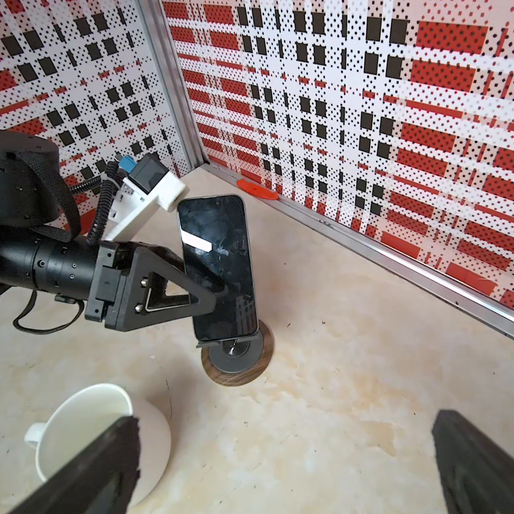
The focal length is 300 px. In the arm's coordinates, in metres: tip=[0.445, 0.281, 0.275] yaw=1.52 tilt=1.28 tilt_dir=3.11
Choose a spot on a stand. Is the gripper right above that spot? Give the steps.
Stand: pixel (237, 358)
Where the gripper would land: below the picture
Error right in the picture ≈ -0.075 m
Error up in the picture ≈ 0.172 m
Picture right, in the arm's axes = (cos(yaw), sin(yaw)) = (cos(1.52), sin(1.52)) = (0.051, 0.999)
Picture up, in the arm's axes = (-sin(yaw), cos(yaw)) = (-0.999, 0.051)
Move = error right × picture right + error up × picture up = -0.075 × (0.051, 0.999) + 0.172 × (-0.999, 0.051) = (-0.176, -0.066) m
Target = tip + move = (0.445, 0.281) + (-0.176, -0.066) = (0.269, 0.215) m
Length of the move = √((-0.176)² + (-0.066)²) = 0.188 m
Lined up (within 0.02 m)? 0.188 ≥ 0.02, so no
